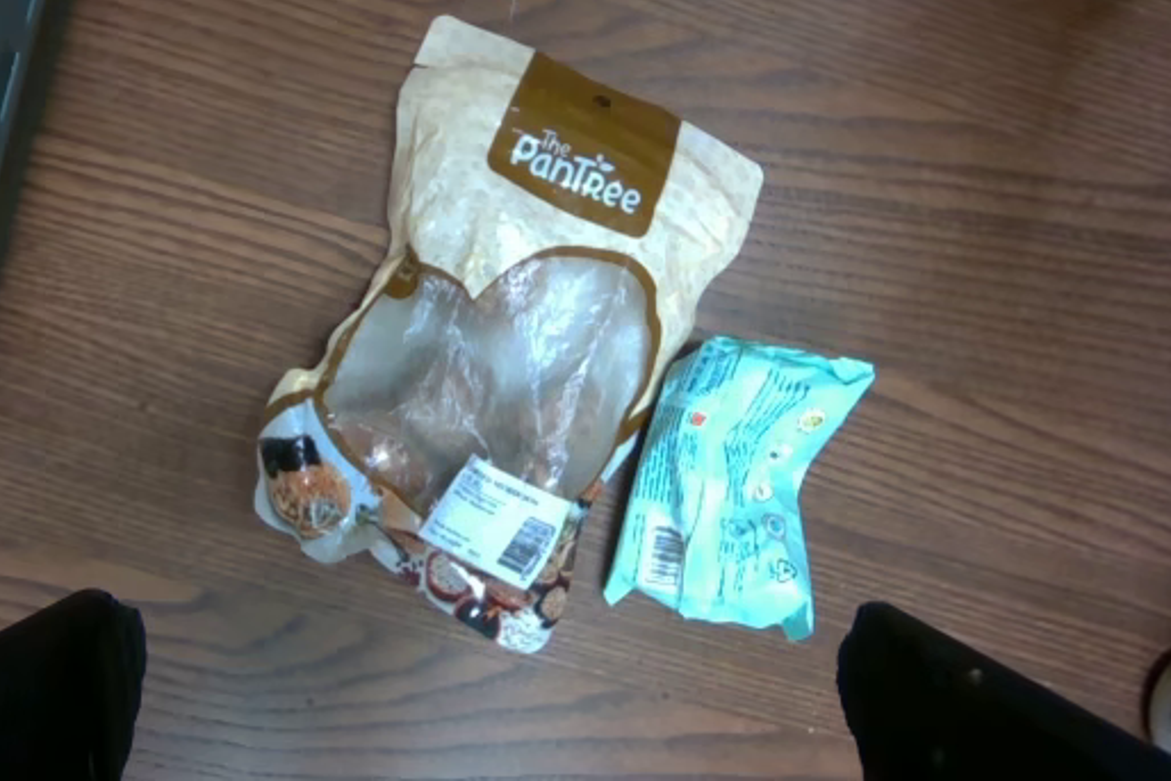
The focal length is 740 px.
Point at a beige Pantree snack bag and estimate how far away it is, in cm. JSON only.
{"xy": [445, 440], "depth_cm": 27.6}
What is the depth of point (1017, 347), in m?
0.332
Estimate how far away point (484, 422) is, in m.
0.278
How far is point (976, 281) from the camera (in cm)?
33.1
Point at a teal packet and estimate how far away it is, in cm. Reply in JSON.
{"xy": [759, 401], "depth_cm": 28.6}
